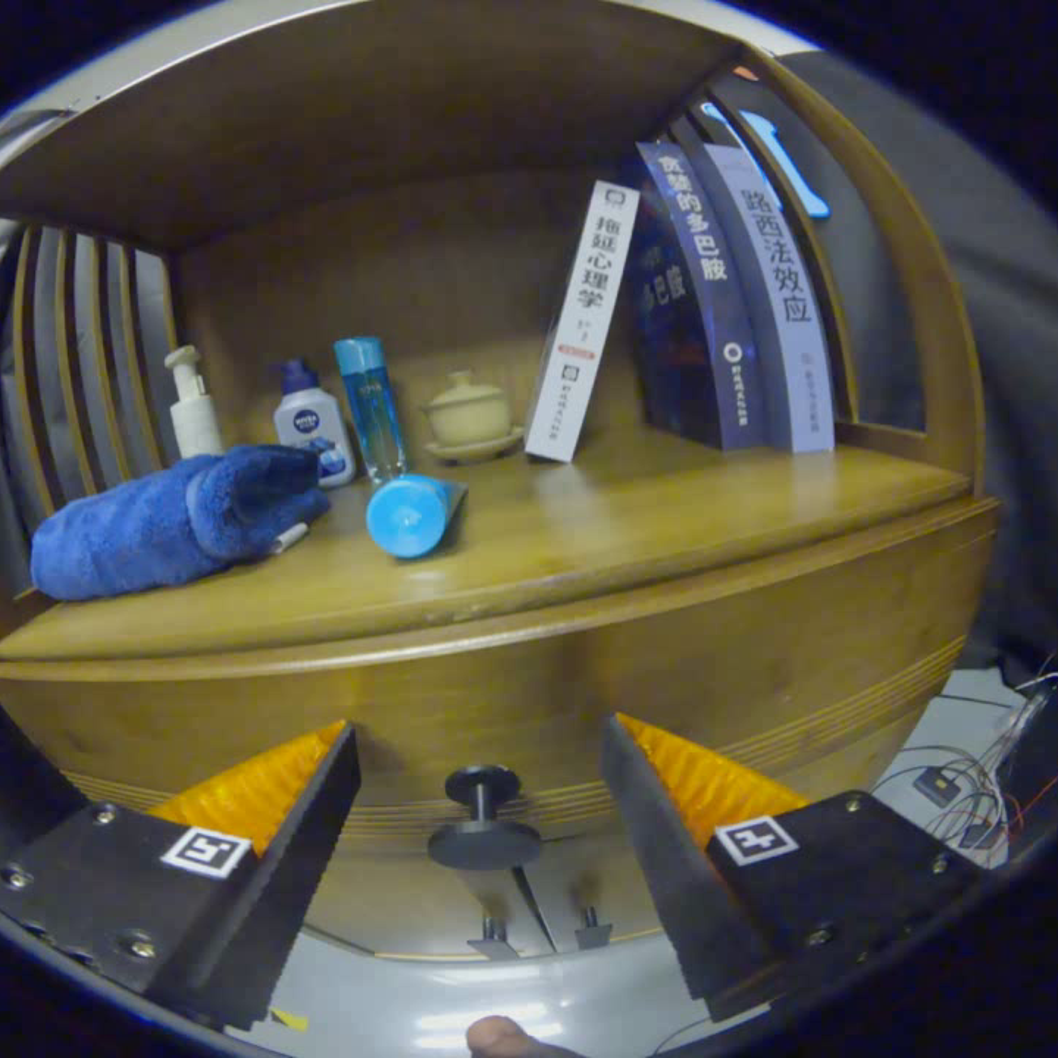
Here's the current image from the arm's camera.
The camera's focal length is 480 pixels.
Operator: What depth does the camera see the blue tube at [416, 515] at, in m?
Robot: Around 0.179 meters.
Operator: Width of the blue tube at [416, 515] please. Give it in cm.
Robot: Close to 3.3 centimeters.
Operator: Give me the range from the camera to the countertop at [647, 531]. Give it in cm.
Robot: About 17.6 centimeters.
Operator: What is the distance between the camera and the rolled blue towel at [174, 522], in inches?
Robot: Somewhere near 7.7 inches.
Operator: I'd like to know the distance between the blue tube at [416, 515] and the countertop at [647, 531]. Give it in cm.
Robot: Just about 8.8 centimeters.
